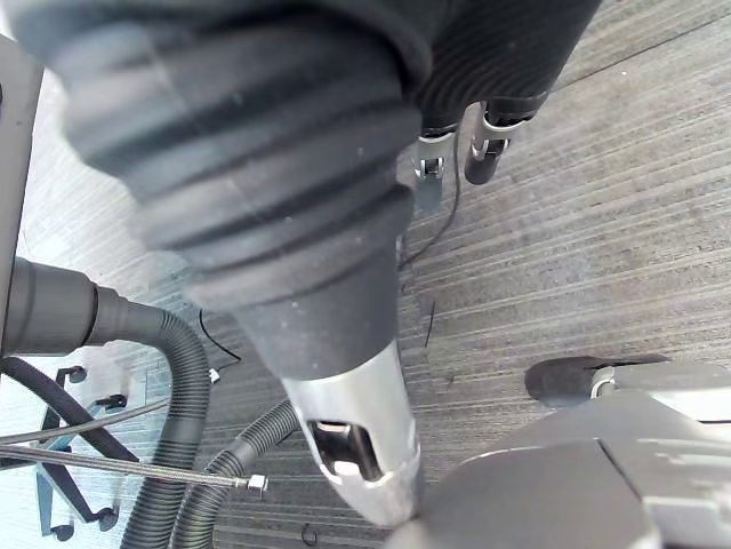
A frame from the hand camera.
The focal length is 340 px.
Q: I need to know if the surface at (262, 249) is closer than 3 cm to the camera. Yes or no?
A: no
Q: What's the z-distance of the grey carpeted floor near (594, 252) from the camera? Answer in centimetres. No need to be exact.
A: 52 cm
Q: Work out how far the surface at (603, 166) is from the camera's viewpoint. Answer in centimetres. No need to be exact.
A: 54 cm
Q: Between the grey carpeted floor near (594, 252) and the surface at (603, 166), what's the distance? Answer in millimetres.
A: 140 mm
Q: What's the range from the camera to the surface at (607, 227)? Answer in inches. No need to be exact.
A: 21 in
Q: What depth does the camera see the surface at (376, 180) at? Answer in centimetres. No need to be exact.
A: 5 cm
